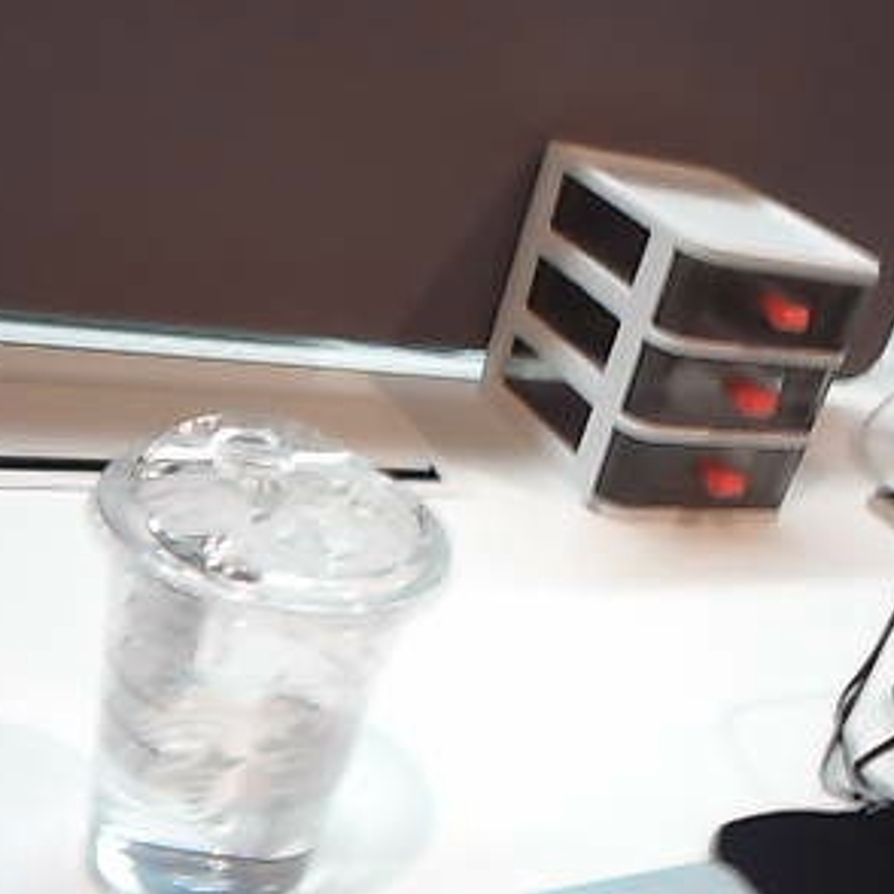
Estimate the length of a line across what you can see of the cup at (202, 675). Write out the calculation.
True span ~ 14.2 cm
Edge pixels: (105, 888), (315, 432)
Apparent span = sqrt((315 - 105)**2 + (888 - 432)**2) = 502 px
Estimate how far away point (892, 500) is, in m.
0.842
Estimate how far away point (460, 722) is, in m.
0.517
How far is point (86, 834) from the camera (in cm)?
41.1
